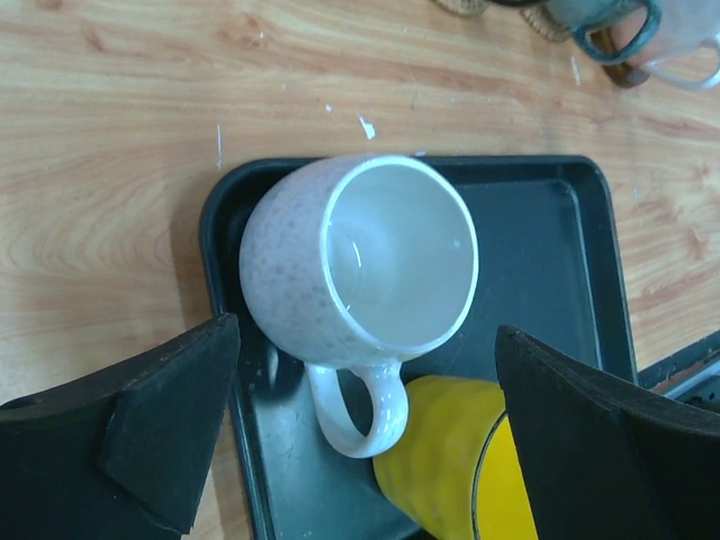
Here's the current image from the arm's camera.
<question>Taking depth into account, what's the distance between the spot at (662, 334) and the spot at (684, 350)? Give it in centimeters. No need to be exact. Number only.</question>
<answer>6</answer>
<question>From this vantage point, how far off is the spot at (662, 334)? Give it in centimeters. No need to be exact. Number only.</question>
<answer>47</answer>
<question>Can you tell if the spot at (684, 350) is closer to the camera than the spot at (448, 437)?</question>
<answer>no</answer>
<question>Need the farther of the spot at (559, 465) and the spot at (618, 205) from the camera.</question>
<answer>spot at (618, 205)</answer>
